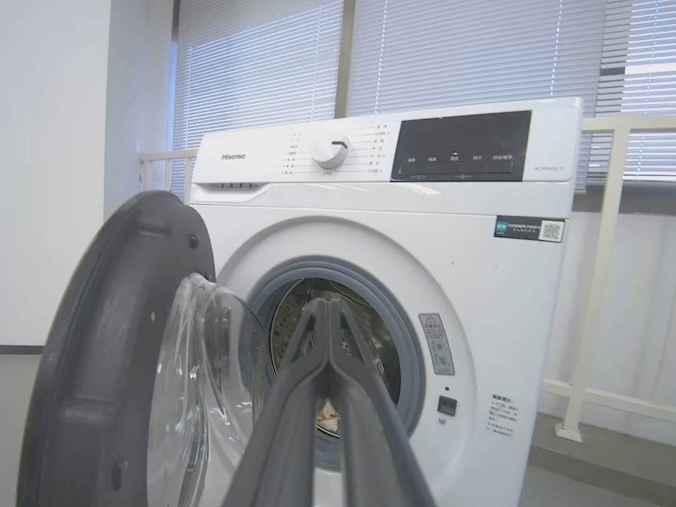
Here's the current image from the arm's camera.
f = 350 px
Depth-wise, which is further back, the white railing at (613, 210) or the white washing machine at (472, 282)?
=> The white railing
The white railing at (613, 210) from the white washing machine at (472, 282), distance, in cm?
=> Roughly 78.1 cm
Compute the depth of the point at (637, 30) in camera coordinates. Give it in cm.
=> Roughly 89.8 cm
